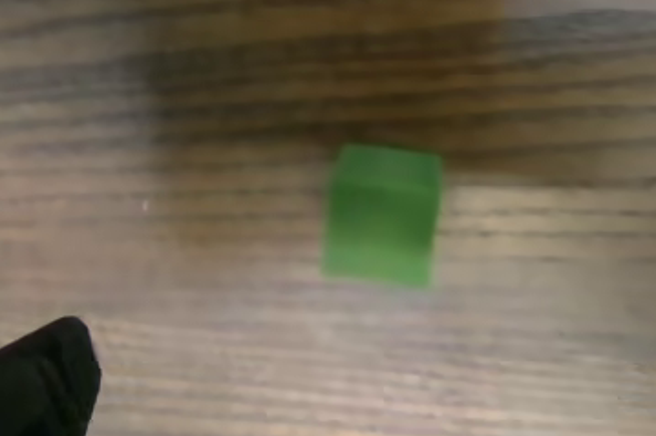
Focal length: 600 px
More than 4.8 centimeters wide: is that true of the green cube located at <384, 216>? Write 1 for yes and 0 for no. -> 0
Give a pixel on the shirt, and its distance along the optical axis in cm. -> no shirt in view
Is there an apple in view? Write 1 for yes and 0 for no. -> 0
